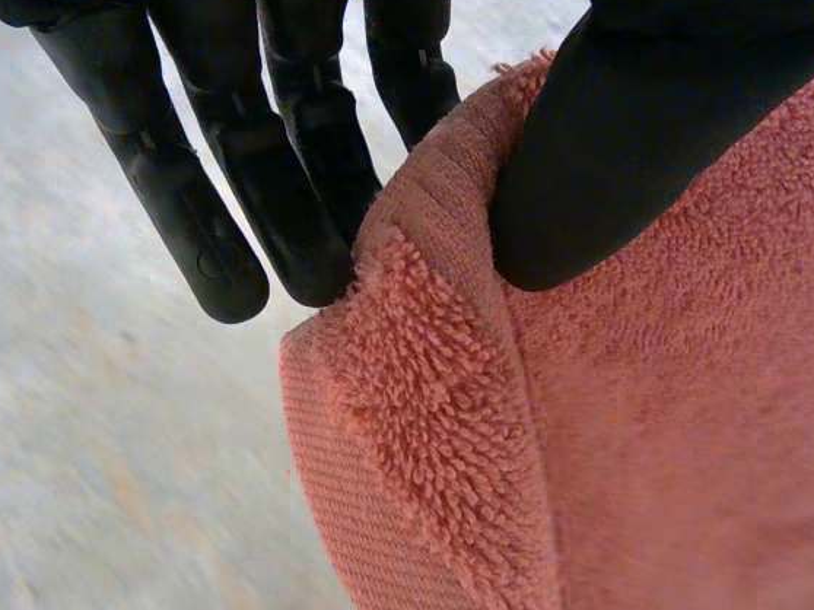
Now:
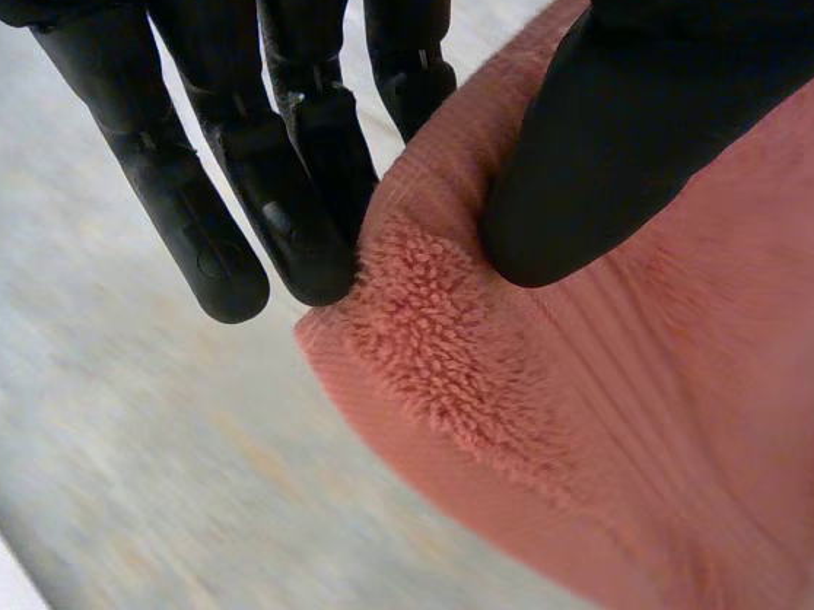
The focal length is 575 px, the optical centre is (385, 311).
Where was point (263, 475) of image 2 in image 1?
[119, 502]
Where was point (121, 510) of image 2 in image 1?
out of view
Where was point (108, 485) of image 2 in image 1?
out of view
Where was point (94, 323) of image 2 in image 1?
[11, 312]
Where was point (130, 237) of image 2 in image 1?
[72, 242]
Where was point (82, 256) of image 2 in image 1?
[21, 244]
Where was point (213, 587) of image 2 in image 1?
[39, 592]
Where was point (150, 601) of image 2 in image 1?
out of view
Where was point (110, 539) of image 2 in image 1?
out of view
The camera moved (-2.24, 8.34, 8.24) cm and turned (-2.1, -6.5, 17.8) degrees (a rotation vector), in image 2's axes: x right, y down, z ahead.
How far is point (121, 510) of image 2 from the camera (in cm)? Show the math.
In image 1: out of view, so can't triangulate
Depth by eye ≈ 53.2 cm
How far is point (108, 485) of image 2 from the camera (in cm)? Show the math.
In image 1: out of view, so can't triangulate
Depth by eye ≈ 54.5 cm
